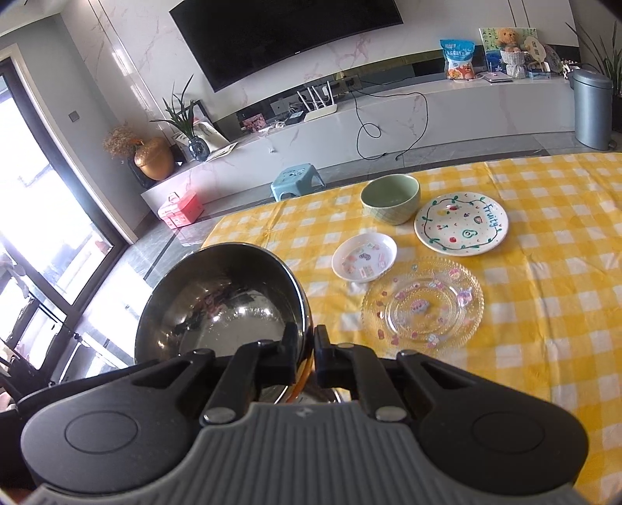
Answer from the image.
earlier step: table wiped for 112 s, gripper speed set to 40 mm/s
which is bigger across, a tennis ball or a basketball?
a basketball

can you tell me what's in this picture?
a gripper is over a table with a yellow checkered cloth, a metal bowl and several dishes, in a living room with a wall-mounted tv.

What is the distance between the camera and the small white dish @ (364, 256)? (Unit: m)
0.41

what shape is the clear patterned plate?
round

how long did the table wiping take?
112 s

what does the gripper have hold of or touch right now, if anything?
the rim of a shiny metal bowl

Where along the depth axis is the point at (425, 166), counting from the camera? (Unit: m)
1.22

